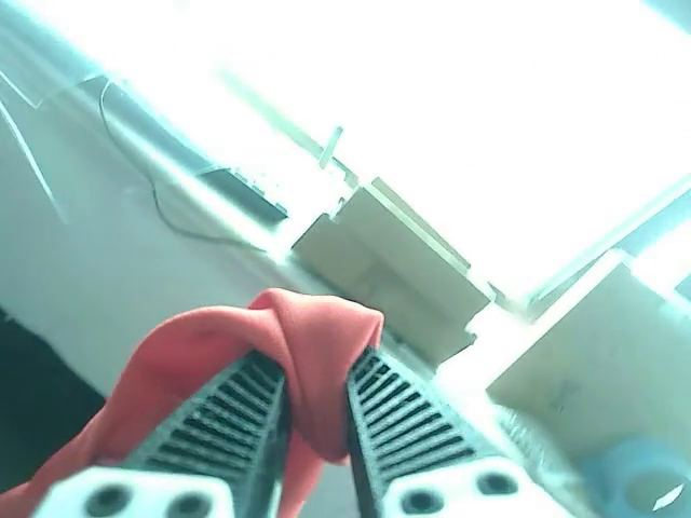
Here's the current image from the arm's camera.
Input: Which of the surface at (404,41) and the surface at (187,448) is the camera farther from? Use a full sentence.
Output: Of the two, the surface at (404,41) and the surface at (187,448), the farther is the surface at (404,41).
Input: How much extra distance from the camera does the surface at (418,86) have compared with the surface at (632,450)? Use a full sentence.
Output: The extra depth of the surface at (418,86) over the surface at (632,450) is 44.7 centimeters.
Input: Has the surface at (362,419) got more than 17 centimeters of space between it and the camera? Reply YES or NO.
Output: NO.
